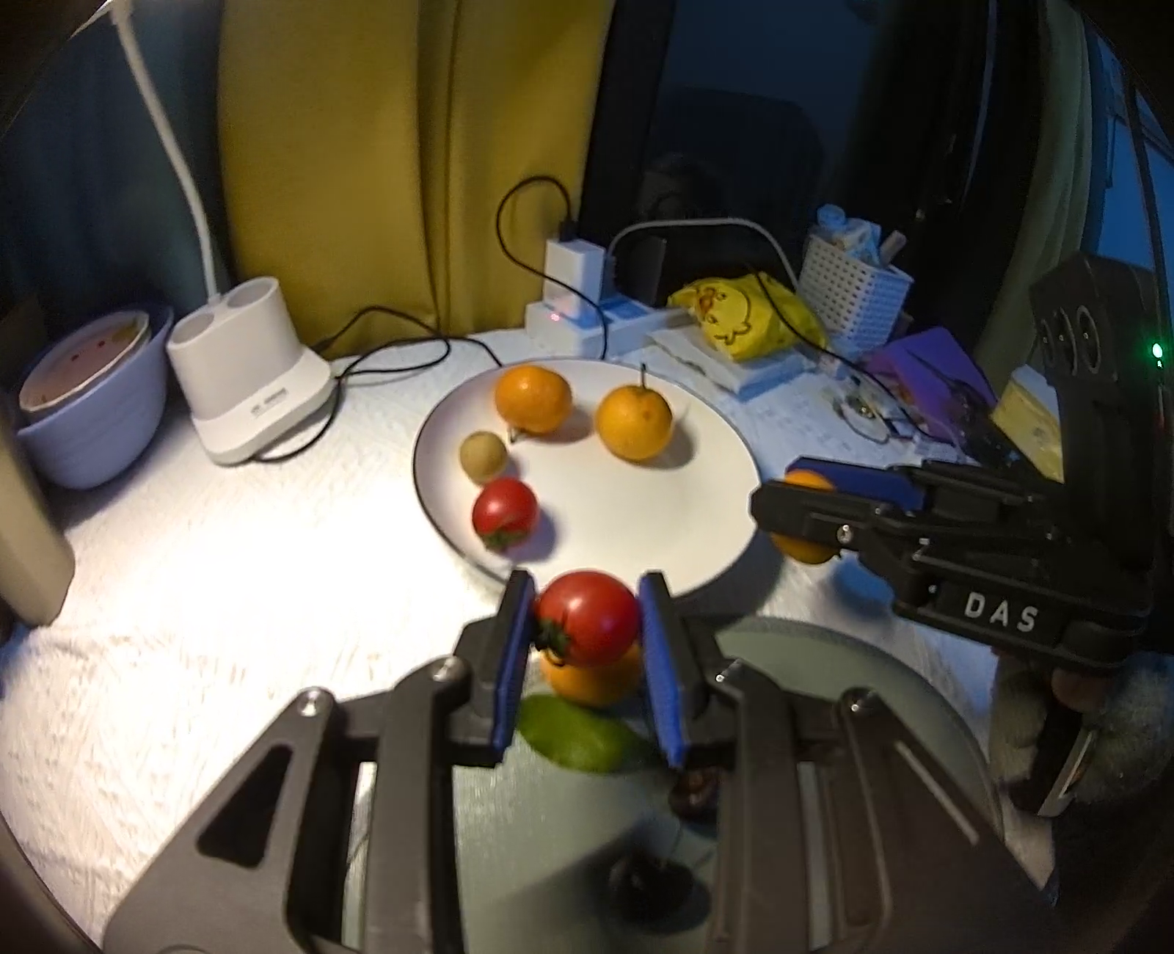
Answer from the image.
**Question:** Which of the green leaf or the red tomato near 507,505 sits with a smaller gap to the image's upper border?
**Answer:** the red tomato

**Question:** Scrolling through this picture from its lower end, which of the red tomato near 507,505 or the green leaf do you come across first?
**Answer:** the green leaf

